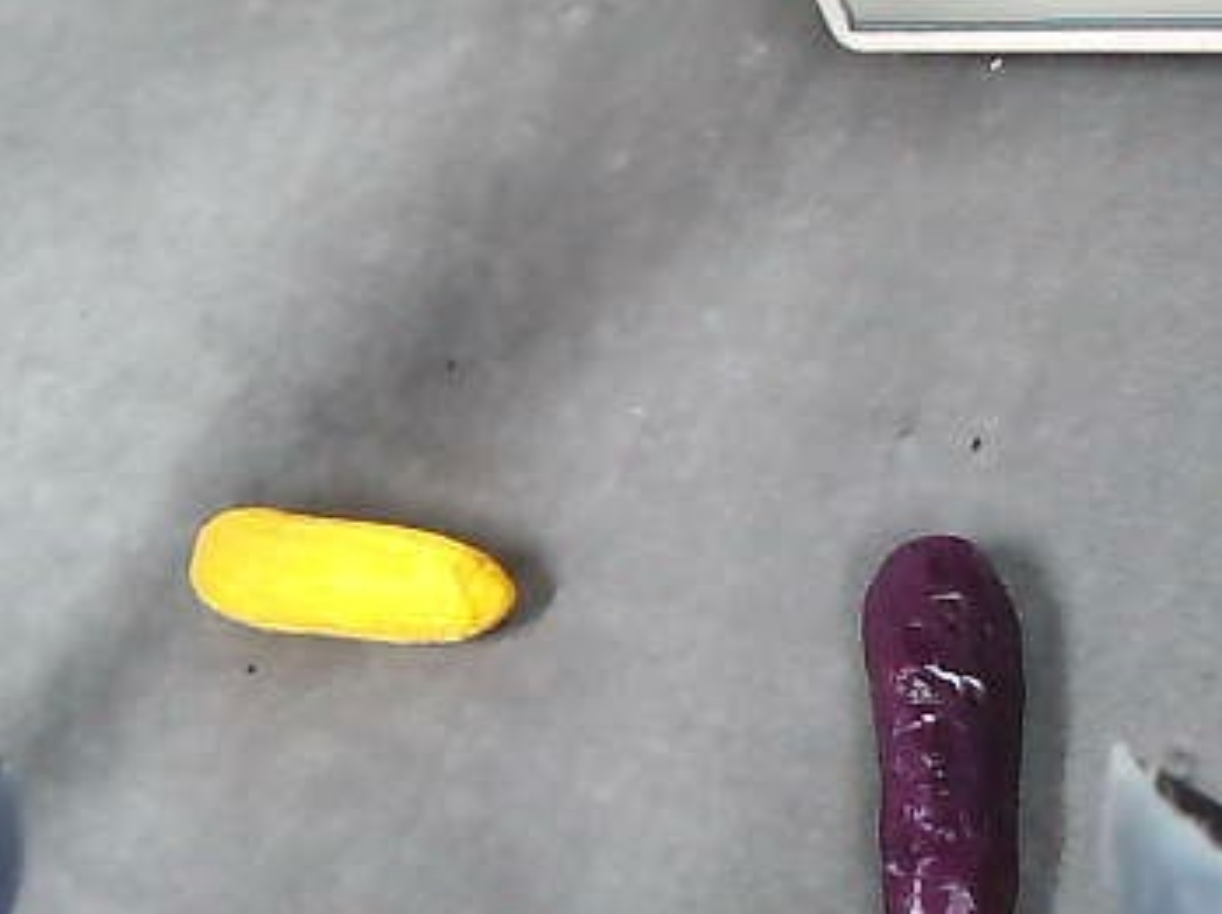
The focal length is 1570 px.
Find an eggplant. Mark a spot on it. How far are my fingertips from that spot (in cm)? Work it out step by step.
Where the fingertips would meet: at (583, 800), depth ≈ 13.4 cm
Eggplant: at (943, 632), depth ≈ 43.4 cm
Ahead = object depth − fingertip depth = 43.4 − 13.4 = 30.0 cm
Right of the fingertips ≈ 9.9 cm
Down from the fingertips ≈ 1.2 cm
Total distance = √(ahead² + right² + down²) = √(30.0² + 9.9² + 1.2²) = 31.6 cm
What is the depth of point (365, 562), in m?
0.54
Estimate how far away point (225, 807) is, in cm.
56.9
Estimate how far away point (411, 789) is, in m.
0.54
